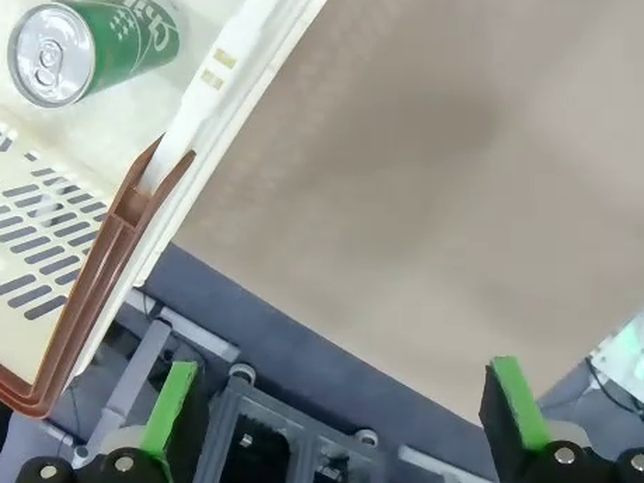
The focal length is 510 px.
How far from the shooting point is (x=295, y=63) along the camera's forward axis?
1.061 feet

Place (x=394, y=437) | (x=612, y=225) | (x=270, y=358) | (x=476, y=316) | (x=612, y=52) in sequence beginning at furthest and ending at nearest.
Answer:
(x=394, y=437) → (x=270, y=358) → (x=476, y=316) → (x=612, y=225) → (x=612, y=52)

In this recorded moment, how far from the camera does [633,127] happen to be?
0.320 meters

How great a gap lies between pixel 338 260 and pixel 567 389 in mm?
1486

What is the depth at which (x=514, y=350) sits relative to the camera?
1.375ft

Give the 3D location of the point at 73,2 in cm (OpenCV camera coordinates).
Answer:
(-11.5, -11.1, 19.9)

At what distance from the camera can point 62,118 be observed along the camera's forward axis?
0.351 metres

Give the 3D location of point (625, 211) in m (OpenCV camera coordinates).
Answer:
(0.238, -0.022, 0.351)

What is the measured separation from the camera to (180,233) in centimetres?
39.1

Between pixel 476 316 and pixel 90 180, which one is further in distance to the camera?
pixel 476 316

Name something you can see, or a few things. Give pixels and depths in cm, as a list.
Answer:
- green can [91,44]: 19.9 cm

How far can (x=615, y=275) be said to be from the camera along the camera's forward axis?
378 mm

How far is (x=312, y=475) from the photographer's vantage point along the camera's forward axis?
1400 millimetres

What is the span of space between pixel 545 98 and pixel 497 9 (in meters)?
0.071

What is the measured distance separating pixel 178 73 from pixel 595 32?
0.955 ft

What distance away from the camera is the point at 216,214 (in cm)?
38.0

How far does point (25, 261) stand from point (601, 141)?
39.5 cm

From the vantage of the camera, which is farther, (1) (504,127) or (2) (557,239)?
(2) (557,239)
